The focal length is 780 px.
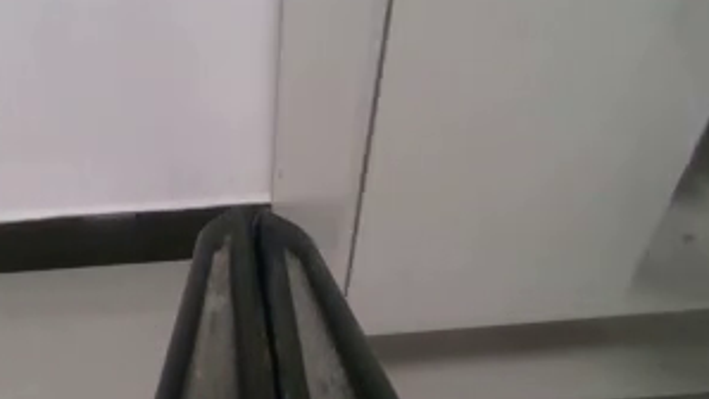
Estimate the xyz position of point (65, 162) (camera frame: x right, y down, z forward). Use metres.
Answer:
(-0.265, -0.036, 0.679)

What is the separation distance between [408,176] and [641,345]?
0.361 metres

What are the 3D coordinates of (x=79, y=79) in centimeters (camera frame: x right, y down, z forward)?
(-23.5, -10.5, 64.0)

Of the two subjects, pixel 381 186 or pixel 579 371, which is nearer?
pixel 381 186

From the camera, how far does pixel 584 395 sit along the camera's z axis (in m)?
0.715

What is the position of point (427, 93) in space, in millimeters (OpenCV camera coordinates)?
(38, -60, 468)

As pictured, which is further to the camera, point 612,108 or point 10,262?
point 10,262

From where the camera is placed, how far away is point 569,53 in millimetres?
482

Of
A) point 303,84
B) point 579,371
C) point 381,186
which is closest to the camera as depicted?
point 381,186

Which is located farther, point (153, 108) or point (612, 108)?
point (153, 108)

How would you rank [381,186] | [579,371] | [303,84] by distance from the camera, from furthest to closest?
[579,371] > [303,84] > [381,186]

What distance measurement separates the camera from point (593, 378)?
724 millimetres

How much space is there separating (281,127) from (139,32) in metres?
0.146

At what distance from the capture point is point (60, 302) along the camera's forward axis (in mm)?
696

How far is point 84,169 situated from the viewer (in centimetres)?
68.8

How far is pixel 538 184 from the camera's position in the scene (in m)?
0.536

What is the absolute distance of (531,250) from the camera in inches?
22.63

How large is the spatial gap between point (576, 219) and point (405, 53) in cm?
19.6

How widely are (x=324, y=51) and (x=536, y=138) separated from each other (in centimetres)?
14.6

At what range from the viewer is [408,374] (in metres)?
0.669

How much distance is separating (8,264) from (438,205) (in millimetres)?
434

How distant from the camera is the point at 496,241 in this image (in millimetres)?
559

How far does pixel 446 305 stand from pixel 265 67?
0.262 metres
